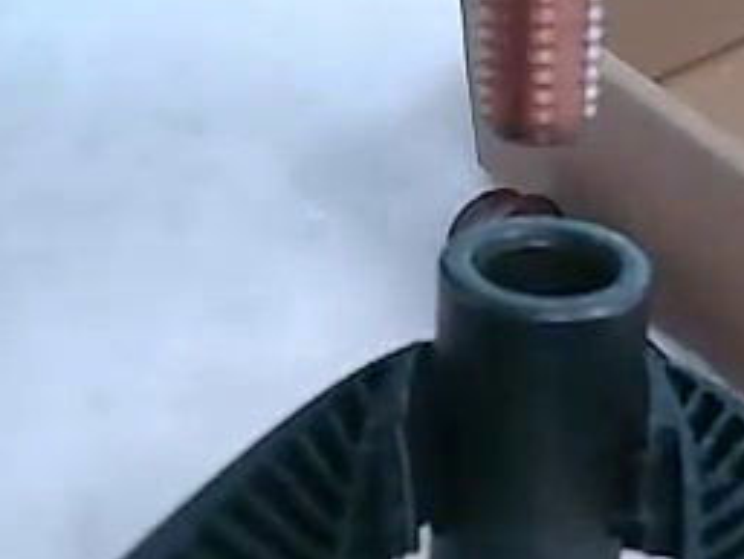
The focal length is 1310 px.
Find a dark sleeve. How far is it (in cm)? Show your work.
Location: (537, 453)
Endpoints: (428, 421), (651, 430)
Size in pixels = √((651 − 428)² + (430 − 421)²) = 223 px
Actual size ≈ 2.1 cm
Depth = focal length × actual size ÷ size in pixels = 1310 × 2.1 ÷ 223 = 12.3 cm
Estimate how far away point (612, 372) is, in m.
0.120
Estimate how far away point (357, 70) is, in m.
0.293
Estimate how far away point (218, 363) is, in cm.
22.4
